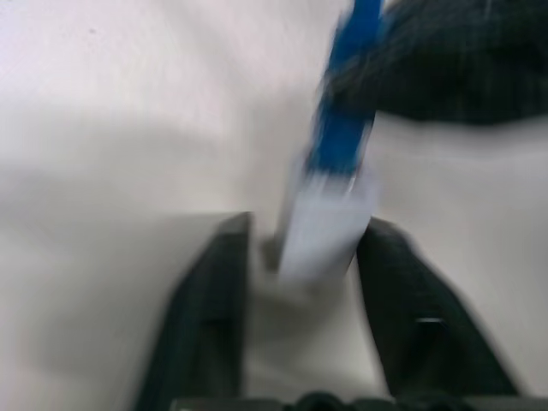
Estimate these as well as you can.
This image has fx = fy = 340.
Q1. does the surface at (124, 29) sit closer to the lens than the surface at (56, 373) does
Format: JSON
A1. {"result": false}

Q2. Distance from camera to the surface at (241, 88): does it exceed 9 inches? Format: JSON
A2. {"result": false}

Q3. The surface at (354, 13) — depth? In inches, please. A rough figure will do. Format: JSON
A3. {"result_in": 3}

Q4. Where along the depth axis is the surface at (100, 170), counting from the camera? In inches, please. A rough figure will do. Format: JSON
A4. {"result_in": 4}

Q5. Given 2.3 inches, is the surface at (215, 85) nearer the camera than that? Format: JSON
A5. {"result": false}

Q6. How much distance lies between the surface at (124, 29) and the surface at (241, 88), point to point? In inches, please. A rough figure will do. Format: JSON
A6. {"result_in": 2}

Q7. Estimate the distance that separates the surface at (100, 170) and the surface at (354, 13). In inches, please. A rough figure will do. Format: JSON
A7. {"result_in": 3}

